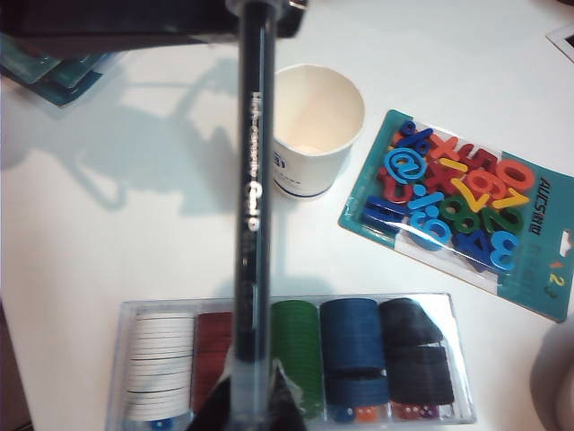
Query: Depth of the white printed paper cup at pixel (314, 130) from the viewer?
Result: ~330 mm.
Query: Checking: how far is pixel (394, 29) from my camera right now?
Result: ~420 mm.
Query: what is distance between the white printed paper cup at pixel (314, 130) and pixel (404, 57)
Result: ~146 mm.
Query: Which is further into the scene, pixel (200, 29) or pixel (141, 153)?
Result: Pixel (141, 153).
Query: Depth to pixel (327, 360), please.
Result: ~249 mm.
